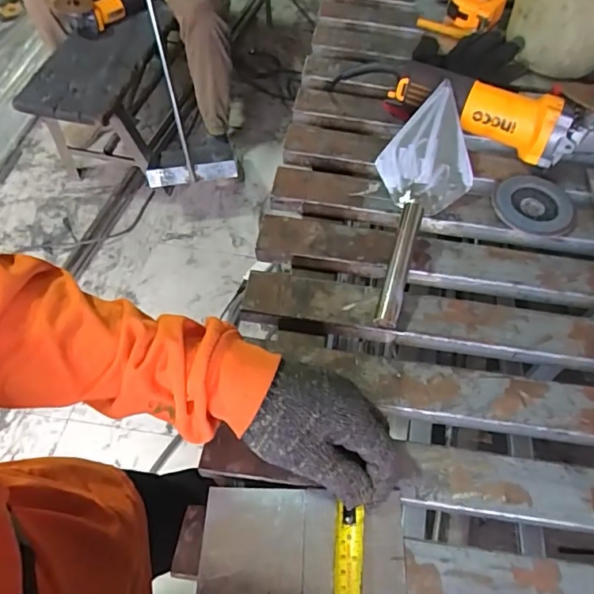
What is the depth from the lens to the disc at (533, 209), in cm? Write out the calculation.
Opposite edges: (492, 206), (574, 206)
Physical span across the view ≈ 9.5 cm
Span in the image = 574 − 492 = 82 px
Focal length ≈ 490 px
Depth = focal length × physical span ÷ span in the image = 490 × 9.5 ÷ 82 = 56.8 cm
